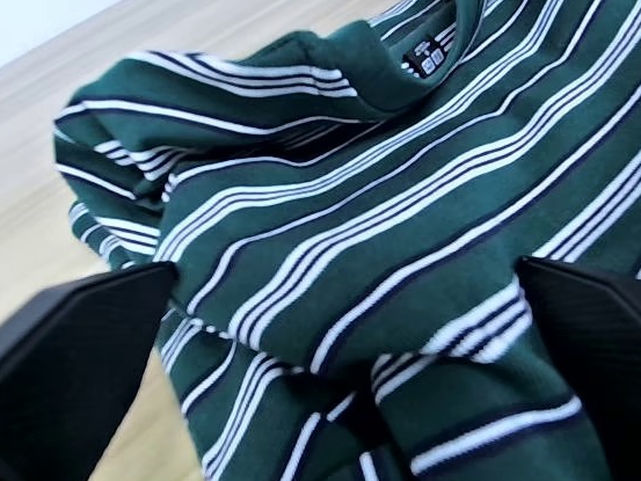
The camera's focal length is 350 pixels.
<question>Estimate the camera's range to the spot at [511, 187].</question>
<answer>Depth: 12.1cm.</answer>
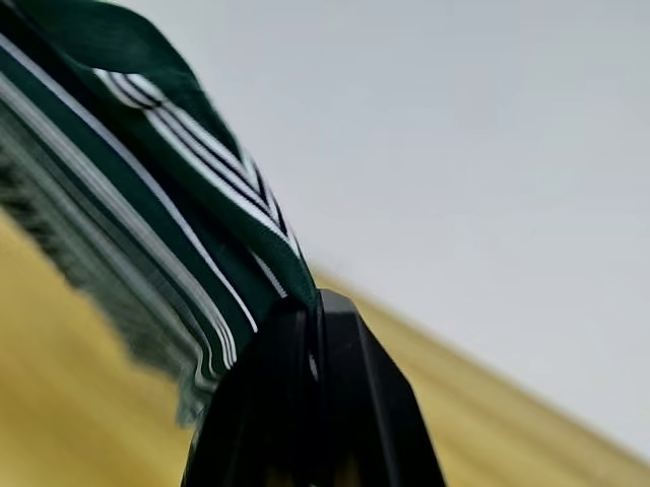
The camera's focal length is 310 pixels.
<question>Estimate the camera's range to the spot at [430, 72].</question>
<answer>Depth: 38.4cm.</answer>
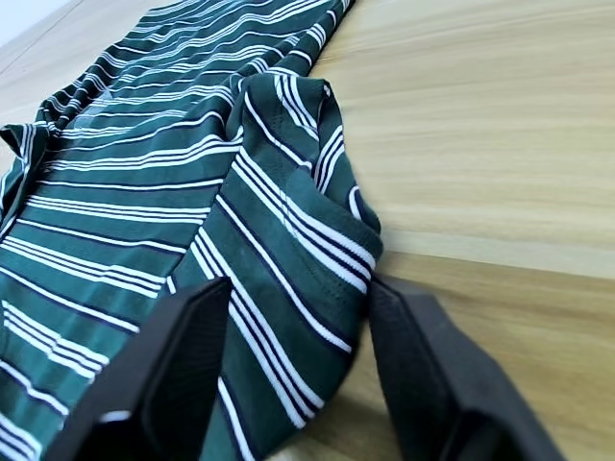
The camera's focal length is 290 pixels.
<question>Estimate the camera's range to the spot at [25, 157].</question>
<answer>Depth: 24.8cm.</answer>
